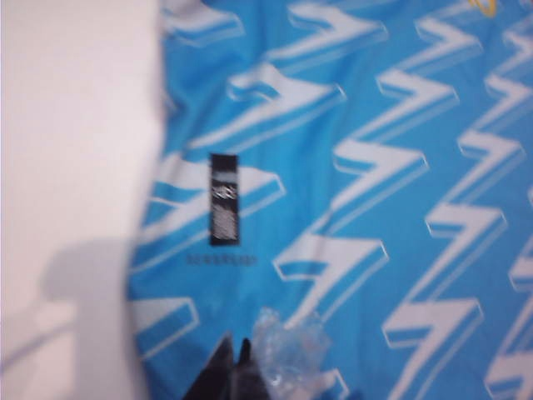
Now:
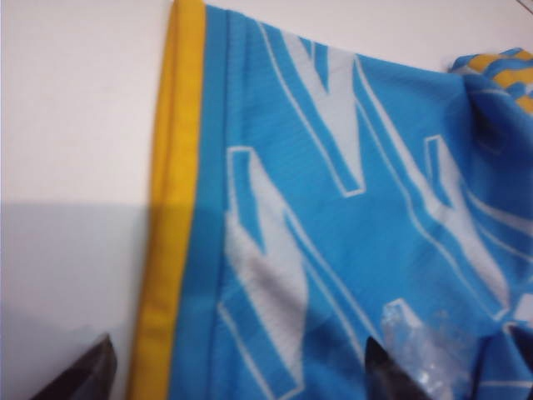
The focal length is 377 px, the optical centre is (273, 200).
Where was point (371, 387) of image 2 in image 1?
on the gripper
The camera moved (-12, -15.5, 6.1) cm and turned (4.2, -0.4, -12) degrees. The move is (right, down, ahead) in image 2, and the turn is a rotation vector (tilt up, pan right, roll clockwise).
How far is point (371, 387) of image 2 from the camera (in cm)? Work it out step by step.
Match in image 1: it moves with the camera, so can't triangulate
Depth ≈ 9.0 cm
